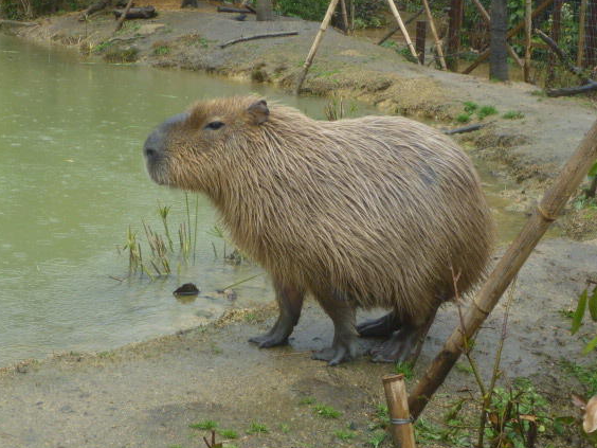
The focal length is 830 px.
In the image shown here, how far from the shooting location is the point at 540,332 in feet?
15.5

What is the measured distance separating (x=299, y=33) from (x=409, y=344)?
42.5 feet

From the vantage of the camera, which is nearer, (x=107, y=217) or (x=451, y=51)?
(x=107, y=217)

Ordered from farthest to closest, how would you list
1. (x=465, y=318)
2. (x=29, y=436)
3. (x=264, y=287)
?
(x=264, y=287), (x=29, y=436), (x=465, y=318)

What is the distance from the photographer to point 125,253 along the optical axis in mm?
6246

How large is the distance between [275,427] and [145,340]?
149cm

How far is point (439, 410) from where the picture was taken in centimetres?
370

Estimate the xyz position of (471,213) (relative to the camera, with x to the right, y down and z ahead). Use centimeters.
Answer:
(86, -5, 417)

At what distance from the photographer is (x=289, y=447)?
3.34 m

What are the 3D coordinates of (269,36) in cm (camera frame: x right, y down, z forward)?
(-57, -368, 1635)

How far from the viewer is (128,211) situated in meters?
7.07

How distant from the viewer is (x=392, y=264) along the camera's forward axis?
401cm

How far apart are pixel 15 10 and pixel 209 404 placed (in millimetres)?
20668

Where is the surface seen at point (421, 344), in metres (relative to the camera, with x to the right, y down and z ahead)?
(0.61, 0.60, 4.15)

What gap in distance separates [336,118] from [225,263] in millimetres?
2842

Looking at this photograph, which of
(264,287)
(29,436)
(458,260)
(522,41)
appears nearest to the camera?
(29,436)

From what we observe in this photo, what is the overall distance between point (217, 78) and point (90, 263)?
9471mm

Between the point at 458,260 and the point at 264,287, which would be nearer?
the point at 458,260

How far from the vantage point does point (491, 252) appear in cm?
438

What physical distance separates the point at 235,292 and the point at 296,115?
5.93 ft

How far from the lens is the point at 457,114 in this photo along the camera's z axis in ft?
37.0

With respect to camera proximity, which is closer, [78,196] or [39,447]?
[39,447]

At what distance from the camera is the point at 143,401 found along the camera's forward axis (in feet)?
12.3
